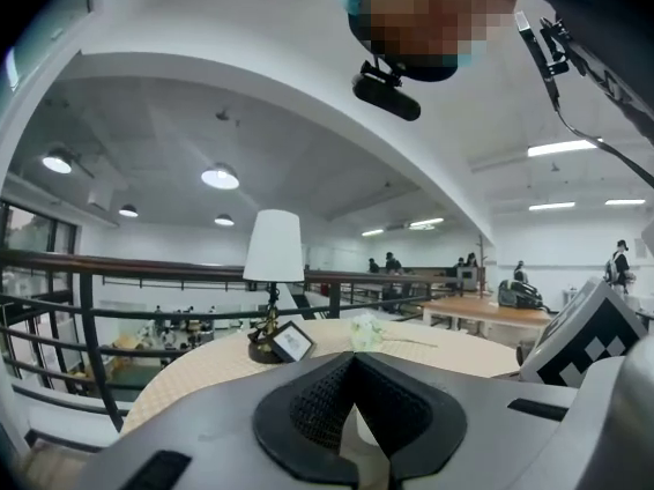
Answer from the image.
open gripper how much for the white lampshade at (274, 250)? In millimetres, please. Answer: Roughly 120 mm.
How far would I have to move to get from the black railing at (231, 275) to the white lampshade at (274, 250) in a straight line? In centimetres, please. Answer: Just about 48.0 cm.
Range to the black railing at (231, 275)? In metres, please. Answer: I'd say 0.690 m.
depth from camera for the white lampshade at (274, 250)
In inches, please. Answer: Its depth is about 14.8 in.
